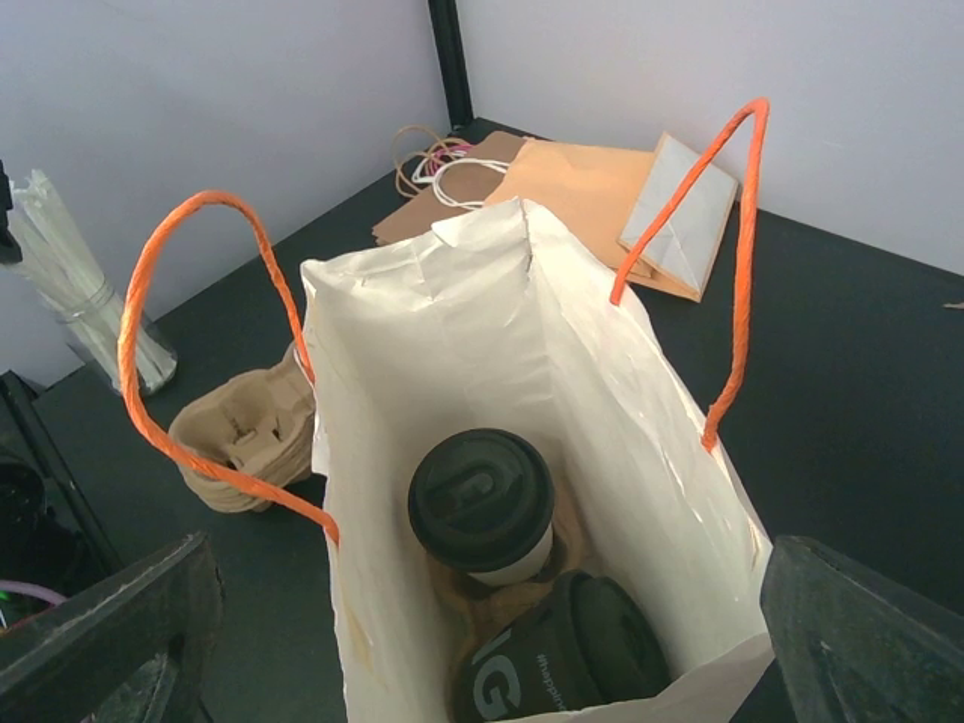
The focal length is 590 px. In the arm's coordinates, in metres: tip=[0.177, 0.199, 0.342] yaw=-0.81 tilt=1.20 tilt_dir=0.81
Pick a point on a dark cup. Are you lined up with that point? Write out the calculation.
Dark cup: at (583, 648)
Where the gripper would land if it went straight down: below the picture
Offset right in the picture ≈ 0.019 m
Offset up in the picture ≈ 0.054 m
Picture right, in the arm's axes = (cos(yaw), sin(yaw)) = (cos(-0.81), sin(-0.81)) = (0.689, -0.724)
Picture up, in the arm's axes = (-sin(yaw), cos(yaw)) = (0.724, 0.689)
Move = offset right * picture right + offset up * picture up = 0.019 * (0.689, -0.724) + 0.054 * (0.724, 0.689) = (0.052, 0.023) m
Target = tip + move = (0.177, 0.199) + (0.052, 0.023) = (0.229, 0.222) m
Distance to move = sqrt(0.052^2 + 0.023^2) = 0.057 m
Lined up (within 0.02 m)? 0.057 >= 0.02, so no
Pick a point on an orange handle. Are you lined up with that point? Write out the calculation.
Orange handle: at (728, 392)
Where the gripper would land if it went straight down: below the picture
Offset right in the picture ≈ 0.059 m
Offset up in the picture ≈ 0.060 m
Picture right, in the arm's axes = (cos(yaw), sin(yaw)) = (cos(-0.81), sin(-0.81)) = (0.689, -0.724)
Picture up, in the arm's axes = (-sin(yaw), cos(yaw)) = (0.724, 0.689)
Move = offset right * picture right + offset up * picture up = 0.059 * (0.689, -0.724) + 0.060 * (0.724, 0.689) = (0.084, -0.001) m
Target = tip + move = (0.177, 0.199) + (0.084, -0.001) = (0.261, 0.198) m
Distance to move = sqrt(0.084^2 + (-0.001)^2) = 0.084 m
Lined up (within 0.02 m)? 0.084 >= 0.02, so no
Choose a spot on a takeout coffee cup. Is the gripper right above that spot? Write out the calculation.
Takeout coffee cup: at (479, 493)
Where the gripper would land if it went straight down: below the picture
Offset right in the picture ≈ -0.032 m
Offset up in the picture ≈ 0.137 m
Picture right, in the arm's axes = (cos(yaw), sin(yaw)) = (cos(-0.81), sin(-0.81)) = (0.689, -0.724)
Picture up, in the arm's axes = (-sin(yaw), cos(yaw)) = (0.724, 0.689)
Move = offset right * picture right + offset up * picture up = -0.032 * (0.689, -0.724) + 0.137 * (0.724, 0.689) = (0.077, 0.118) m
Target = tip + move = (0.177, 0.199) + (0.077, 0.118) = (0.254, 0.317) m
Distance to move = sqrt(0.077^2 + 0.118^2) = 0.141 m
Lined up (within 0.02 m)? 0.141 >= 0.02, so no
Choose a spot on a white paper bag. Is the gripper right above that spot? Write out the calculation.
White paper bag: at (479, 323)
Where the gripper would land if it went straight down: below the picture
Offset right in the picture ≈ -0.022 m
Offset up in the picture ≈ 0.198 m
Picture right, in the arm's axes = (cos(yaw), sin(yaw)) = (cos(-0.81), sin(-0.81)) = (0.689, -0.724)
Picture up, in the arm's axes = (-sin(yaw), cos(yaw)) = (0.724, 0.689)
Move = offset right * picture right + offset up * picture up = -0.022 * (0.689, -0.724) + 0.198 * (0.724, 0.689) = (0.128, 0.152) m
Target = tip + move = (0.177, 0.199) + (0.128, 0.152) = (0.305, 0.351) m
Distance to move = sqrt(0.128^2 + 0.152^2) = 0.199 m
Lined up (within 0.02 m)? 0.199 >= 0.02, so no
